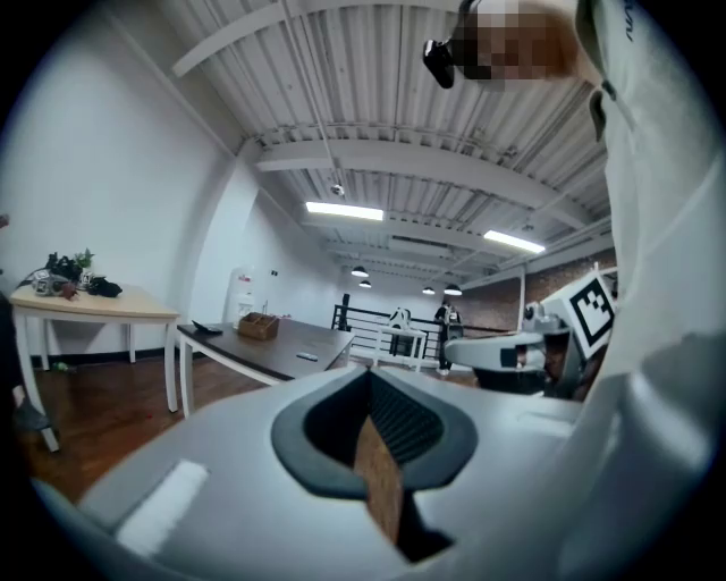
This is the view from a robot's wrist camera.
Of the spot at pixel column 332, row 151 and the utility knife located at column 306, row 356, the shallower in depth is the utility knife located at column 306, row 356.
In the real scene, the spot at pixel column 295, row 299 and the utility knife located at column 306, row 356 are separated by 3.82 m, point to point.
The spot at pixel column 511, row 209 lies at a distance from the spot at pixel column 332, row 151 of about 2.85 m.
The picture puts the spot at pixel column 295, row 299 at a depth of 4.25 m.
